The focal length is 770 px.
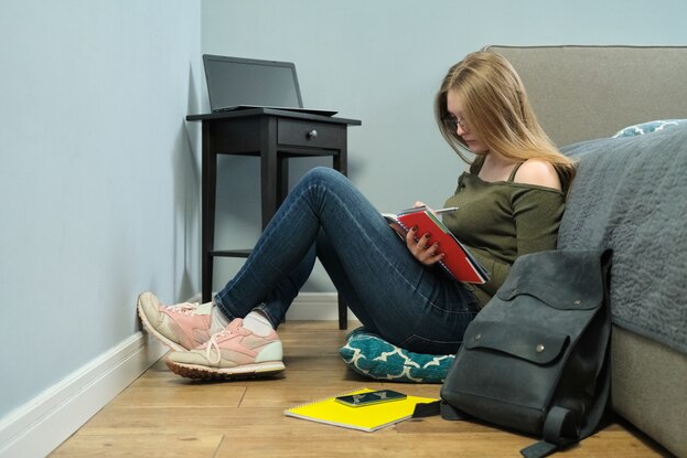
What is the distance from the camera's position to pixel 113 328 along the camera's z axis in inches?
66.1

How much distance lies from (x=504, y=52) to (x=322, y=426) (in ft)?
5.72

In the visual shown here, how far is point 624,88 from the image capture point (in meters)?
2.66

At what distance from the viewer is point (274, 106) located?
275 cm

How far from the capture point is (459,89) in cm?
173

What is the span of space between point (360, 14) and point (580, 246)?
1689 mm

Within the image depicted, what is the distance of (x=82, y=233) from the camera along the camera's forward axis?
1435 mm

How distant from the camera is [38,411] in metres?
1.20

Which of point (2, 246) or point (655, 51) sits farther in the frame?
point (655, 51)

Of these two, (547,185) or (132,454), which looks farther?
(547,185)

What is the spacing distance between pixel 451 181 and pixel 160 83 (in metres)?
1.22

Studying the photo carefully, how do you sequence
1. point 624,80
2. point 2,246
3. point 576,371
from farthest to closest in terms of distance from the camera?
point 624,80 > point 576,371 > point 2,246

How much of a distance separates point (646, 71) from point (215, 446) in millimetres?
2079

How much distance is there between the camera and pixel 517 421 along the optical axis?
128cm

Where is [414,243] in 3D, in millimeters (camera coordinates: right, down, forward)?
(155, 31, 1682)

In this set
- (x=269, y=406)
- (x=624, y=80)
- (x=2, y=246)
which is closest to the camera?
(x=2, y=246)

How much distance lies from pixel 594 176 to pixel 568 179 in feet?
0.49

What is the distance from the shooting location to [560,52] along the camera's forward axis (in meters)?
2.69

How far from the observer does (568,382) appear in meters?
1.27

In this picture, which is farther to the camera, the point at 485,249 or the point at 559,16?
the point at 559,16

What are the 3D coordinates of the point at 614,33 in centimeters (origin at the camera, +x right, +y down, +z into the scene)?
(102, -73, 289)

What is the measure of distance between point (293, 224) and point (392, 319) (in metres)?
0.31

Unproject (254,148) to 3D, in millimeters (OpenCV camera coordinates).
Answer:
(-290, -261, 2490)
